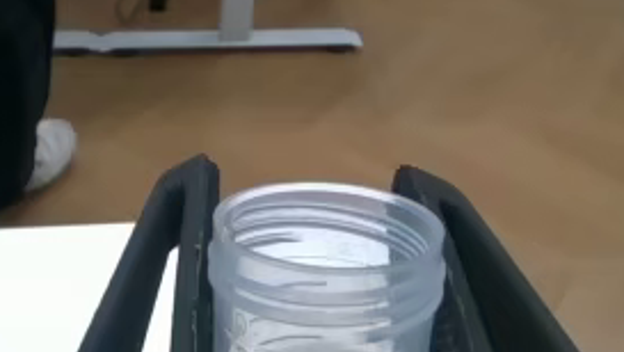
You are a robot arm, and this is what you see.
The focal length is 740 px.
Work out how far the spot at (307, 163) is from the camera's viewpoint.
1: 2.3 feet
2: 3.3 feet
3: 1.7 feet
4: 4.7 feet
4

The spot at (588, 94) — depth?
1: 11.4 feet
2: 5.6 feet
2

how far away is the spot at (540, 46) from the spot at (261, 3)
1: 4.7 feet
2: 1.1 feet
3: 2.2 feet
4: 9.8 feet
3

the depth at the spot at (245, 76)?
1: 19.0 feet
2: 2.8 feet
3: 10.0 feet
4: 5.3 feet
4

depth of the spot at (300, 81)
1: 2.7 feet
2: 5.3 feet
2

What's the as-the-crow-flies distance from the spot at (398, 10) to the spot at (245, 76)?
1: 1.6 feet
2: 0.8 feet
1

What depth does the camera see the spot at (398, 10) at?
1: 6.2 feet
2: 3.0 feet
1

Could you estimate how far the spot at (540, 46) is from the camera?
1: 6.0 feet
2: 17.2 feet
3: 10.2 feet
1

